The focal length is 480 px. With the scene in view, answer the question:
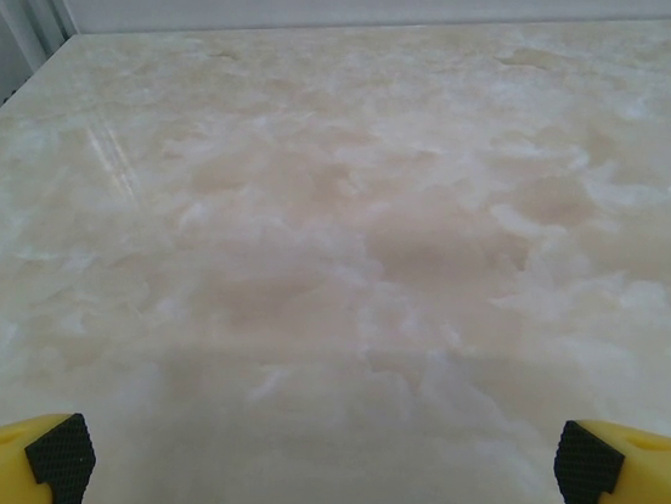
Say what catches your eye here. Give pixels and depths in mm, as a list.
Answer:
- metal corner post (43,7): 412 mm

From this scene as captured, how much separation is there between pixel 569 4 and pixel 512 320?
313 millimetres

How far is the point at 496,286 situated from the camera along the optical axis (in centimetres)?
20.2

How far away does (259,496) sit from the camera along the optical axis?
0.149 m

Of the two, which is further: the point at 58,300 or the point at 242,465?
the point at 58,300

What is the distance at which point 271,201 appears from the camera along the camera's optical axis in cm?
24.5

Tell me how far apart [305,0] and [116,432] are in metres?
0.363

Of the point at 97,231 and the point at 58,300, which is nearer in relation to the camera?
the point at 58,300

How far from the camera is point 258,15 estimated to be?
406 millimetres

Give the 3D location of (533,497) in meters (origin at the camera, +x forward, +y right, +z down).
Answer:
(0.146, 0.061, 0.075)

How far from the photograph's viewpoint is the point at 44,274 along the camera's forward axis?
0.219 m

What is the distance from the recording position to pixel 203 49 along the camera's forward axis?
370 millimetres

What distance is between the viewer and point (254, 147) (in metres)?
0.278

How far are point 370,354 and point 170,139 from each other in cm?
19.0

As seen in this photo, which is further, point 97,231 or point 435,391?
point 97,231

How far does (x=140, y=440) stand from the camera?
16.3 centimetres

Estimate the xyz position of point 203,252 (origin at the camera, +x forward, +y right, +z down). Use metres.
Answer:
(0.224, -0.062, 0.000)

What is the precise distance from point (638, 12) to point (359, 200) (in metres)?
0.297
